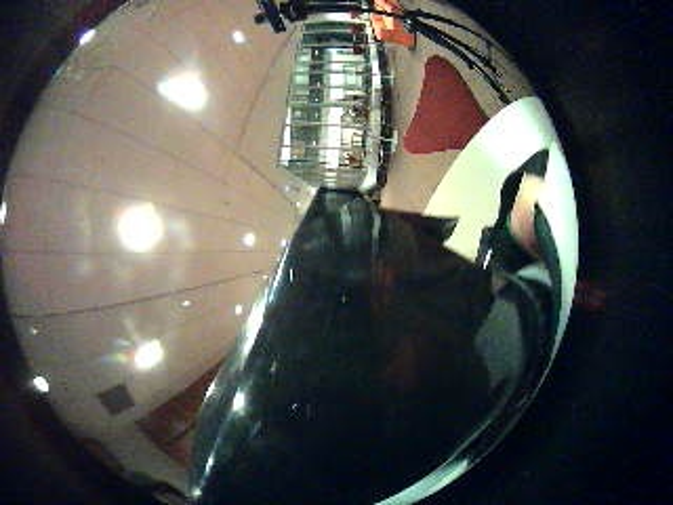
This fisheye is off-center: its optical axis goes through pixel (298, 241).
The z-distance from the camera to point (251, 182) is 2.8 m.
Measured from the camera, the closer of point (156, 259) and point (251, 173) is point (156, 259).
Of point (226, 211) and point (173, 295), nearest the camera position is point (173, 295).
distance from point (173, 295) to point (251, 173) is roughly 2.3 m
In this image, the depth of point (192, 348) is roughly 2.1 m.
